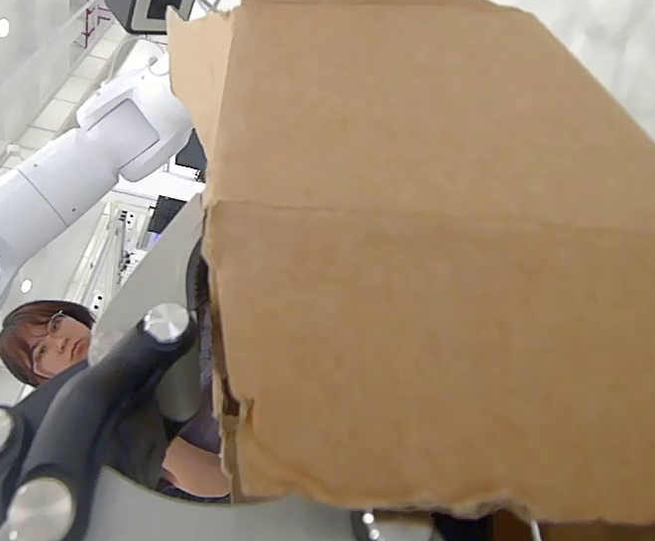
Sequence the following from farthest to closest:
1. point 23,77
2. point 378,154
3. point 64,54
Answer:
point 64,54
point 23,77
point 378,154

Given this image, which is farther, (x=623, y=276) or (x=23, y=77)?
(x=23, y=77)

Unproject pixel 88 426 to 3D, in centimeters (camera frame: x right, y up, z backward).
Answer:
(-3.5, -2.3, -6.7)

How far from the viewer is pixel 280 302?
6.5cm

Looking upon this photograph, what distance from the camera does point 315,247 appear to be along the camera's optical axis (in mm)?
68

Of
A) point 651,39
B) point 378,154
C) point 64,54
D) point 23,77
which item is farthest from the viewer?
point 64,54

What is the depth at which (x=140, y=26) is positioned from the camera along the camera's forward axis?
19.3 centimetres

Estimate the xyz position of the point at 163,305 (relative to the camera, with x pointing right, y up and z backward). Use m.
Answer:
(-0.031, -0.007, -0.087)

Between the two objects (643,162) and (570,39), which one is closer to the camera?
(643,162)

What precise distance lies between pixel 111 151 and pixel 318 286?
1.590ft

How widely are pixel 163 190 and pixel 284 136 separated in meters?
6.413

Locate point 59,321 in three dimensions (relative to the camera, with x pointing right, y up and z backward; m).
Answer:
(-0.609, -0.126, -1.013)

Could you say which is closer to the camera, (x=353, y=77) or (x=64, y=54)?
(x=353, y=77)

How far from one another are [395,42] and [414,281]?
0.212 feet

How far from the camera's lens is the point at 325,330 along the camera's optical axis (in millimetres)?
65

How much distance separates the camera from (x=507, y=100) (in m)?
0.097

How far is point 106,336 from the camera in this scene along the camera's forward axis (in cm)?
8.5

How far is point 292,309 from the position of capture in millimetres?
65

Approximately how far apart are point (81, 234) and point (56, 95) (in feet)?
6.648

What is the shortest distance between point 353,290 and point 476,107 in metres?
0.051

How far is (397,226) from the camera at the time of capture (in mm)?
72

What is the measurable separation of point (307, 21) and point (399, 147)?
0.047 meters

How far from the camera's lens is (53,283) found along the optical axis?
17.567 ft
